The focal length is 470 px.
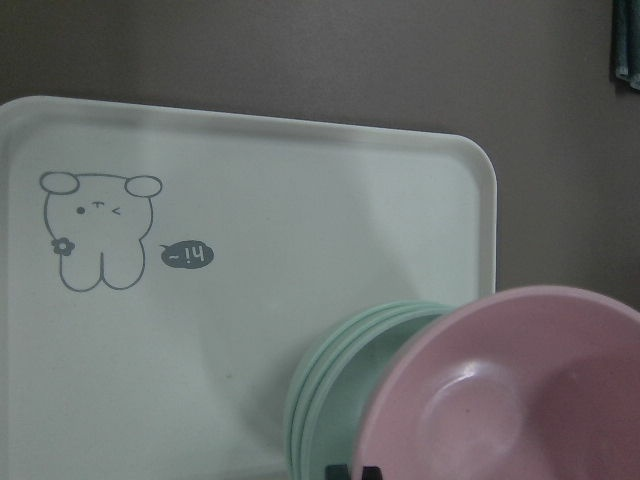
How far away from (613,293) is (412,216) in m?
0.196

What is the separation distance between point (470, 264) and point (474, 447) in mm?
137

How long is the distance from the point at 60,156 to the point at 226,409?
16.8 centimetres

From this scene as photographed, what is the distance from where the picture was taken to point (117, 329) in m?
0.254

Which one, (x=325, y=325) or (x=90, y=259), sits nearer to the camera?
(x=90, y=259)

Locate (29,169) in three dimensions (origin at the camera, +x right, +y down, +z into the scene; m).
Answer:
(-0.150, -0.038, 0.239)

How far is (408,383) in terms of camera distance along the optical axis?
0.206 metres

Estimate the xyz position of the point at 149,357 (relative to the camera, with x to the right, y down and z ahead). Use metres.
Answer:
(-0.095, 0.064, 0.260)

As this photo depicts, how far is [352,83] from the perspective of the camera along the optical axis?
0.979ft

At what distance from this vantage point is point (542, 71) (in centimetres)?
34.9

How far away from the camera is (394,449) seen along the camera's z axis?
8.06 inches

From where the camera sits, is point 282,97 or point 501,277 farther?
point 501,277

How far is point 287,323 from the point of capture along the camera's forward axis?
0.937ft

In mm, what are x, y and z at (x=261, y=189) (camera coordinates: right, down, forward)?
(-35, -32, 279)

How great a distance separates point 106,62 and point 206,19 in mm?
61

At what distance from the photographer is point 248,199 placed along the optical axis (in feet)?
0.908

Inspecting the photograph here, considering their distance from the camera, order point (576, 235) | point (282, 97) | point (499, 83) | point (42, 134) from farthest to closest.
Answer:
point (576, 235)
point (499, 83)
point (282, 97)
point (42, 134)

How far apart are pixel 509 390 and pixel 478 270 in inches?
4.65

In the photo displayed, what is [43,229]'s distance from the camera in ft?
0.794

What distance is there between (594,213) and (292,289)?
254 mm

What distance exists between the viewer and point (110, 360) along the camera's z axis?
253 millimetres

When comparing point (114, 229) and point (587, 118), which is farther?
point (587, 118)

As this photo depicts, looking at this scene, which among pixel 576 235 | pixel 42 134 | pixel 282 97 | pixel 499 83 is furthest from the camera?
pixel 576 235
